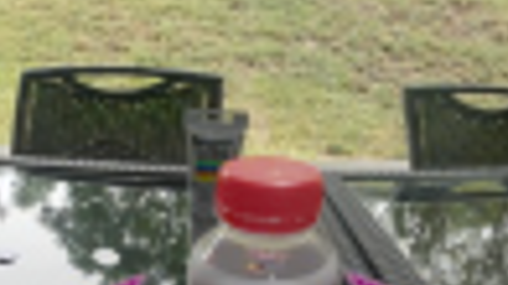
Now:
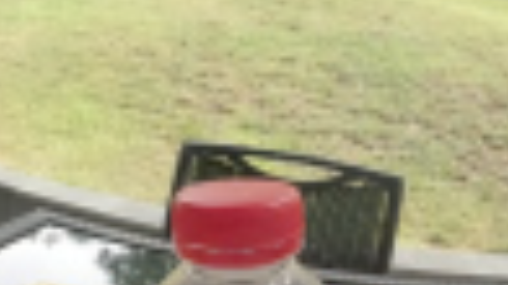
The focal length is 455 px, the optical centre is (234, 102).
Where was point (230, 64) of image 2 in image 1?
[124, 5]
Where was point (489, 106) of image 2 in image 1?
[389, 17]
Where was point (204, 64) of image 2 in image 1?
[100, 8]
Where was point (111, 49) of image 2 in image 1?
[10, 7]
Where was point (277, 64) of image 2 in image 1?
out of view
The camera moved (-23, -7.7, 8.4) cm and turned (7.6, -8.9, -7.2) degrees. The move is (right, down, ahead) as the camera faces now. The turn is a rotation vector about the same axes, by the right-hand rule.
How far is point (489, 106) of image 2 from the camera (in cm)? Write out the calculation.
Same point in image 1: (389, 17)
Lens distortion: too large to triangulate
Depth ≈ 347.0 cm
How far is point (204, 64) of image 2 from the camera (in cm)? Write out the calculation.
Same point in image 1: (100, 8)
Lens distortion: too large to triangulate
Depth ≈ 388.0 cm
